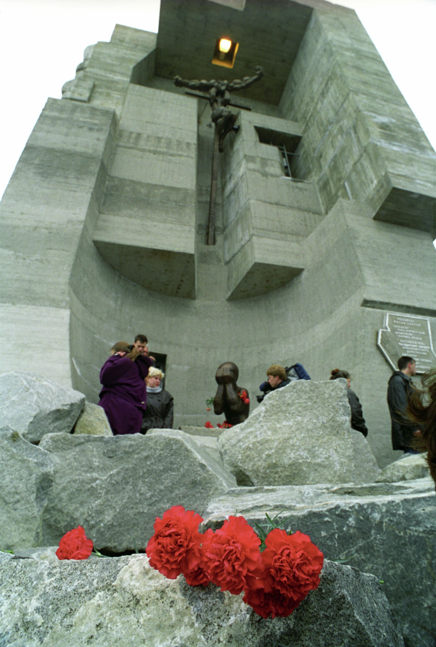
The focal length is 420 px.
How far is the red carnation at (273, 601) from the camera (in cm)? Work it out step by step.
Edge pixels: (242, 599), (304, 597)
Physical size ≈ 18.2 cm
Apparent size = sqrt((304 - 242)^2 + (599 - 597)^2) = 62 px
Distance from the camera = focal length * physical size / apparent size = 420 * 18.2 / 62 = 123.3 cm
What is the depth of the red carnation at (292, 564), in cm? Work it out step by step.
Edge pixels: (296, 531), (296, 600)
Physical size ≈ 20.0 cm
Apparent size = 600 - 531 = 69 px
Distance from the camera = focal length * physical size / apparent size = 420 * 20.0 / 69 = 121.7 cm
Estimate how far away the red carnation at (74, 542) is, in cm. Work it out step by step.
Edge pixels: (59, 543), (93, 543)
Physical size ≈ 14.9 cm
Apparent size = 93 - 59 = 34 px
Distance from the camera = focal length * physical size / apparent size = 420 * 14.9 / 34 = 184.1 cm
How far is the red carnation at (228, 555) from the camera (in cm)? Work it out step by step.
Edge pixels: (232, 516), (232, 594)
Physical size ≈ 22.9 cm
Apparent size = 594 - 516 = 78 px
Distance from the camera = focal length * physical size / apparent size = 420 * 22.9 / 78 = 123.3 cm
